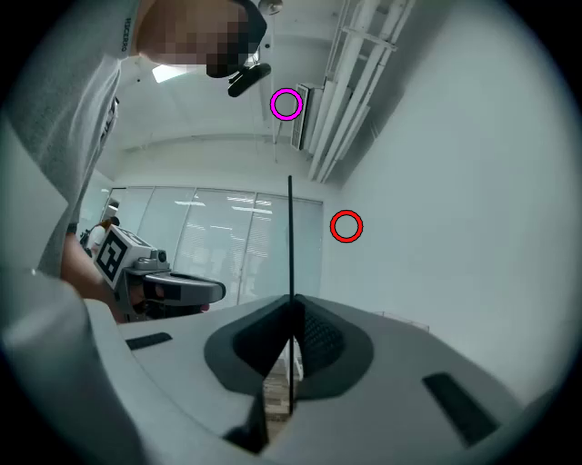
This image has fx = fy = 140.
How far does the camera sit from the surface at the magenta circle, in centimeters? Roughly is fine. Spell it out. One hundred seventy-one centimetres
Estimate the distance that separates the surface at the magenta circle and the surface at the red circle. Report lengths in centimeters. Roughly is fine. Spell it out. Two hundred eight centimetres
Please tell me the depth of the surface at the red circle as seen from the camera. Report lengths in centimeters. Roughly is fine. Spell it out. One hundred eighty-one centimetres
